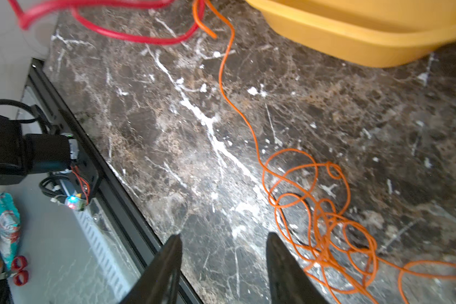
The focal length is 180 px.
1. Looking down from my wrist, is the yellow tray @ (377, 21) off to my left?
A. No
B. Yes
A. No
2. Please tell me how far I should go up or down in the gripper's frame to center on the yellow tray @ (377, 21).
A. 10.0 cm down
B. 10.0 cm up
B. 10.0 cm up
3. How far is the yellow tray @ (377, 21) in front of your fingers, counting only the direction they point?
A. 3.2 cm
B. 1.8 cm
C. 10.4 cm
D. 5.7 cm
C. 10.4 cm
